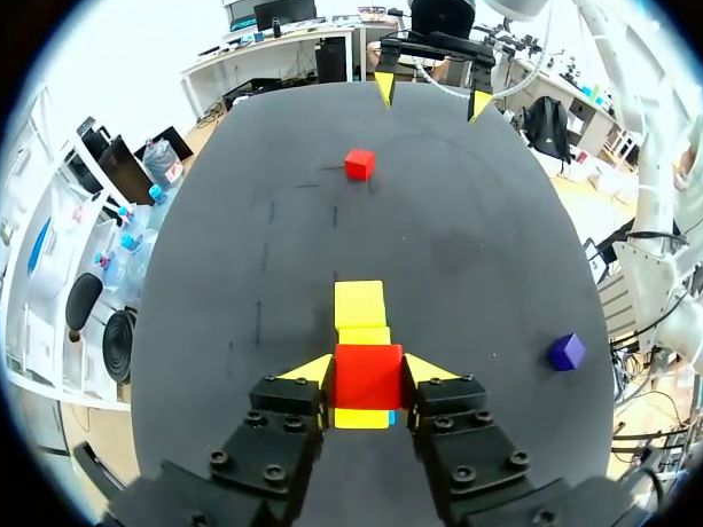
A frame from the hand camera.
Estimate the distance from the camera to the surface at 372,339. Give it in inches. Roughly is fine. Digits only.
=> 5
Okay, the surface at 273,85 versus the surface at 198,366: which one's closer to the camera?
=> surface at 198,366
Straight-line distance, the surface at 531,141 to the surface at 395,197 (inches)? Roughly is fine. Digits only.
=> 67
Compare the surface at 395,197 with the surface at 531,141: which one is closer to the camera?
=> surface at 395,197
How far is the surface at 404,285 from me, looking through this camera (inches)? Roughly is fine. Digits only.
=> 10
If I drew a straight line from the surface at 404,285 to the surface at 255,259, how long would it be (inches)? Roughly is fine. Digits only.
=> 7
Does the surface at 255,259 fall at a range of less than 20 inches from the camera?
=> Yes
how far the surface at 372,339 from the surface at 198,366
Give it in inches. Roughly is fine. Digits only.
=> 8
